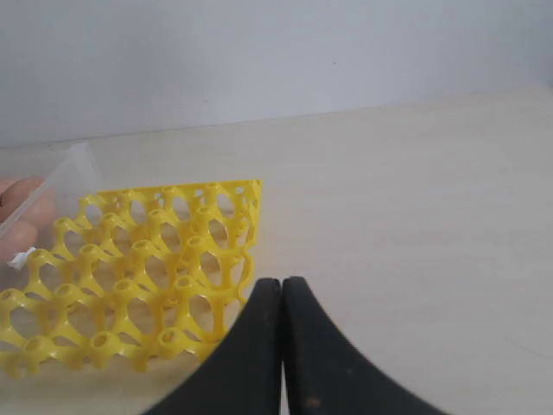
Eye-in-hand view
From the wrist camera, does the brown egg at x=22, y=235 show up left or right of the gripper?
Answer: Left
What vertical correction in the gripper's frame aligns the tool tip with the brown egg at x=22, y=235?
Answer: Down 111 mm
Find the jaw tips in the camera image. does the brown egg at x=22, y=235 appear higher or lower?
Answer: Higher
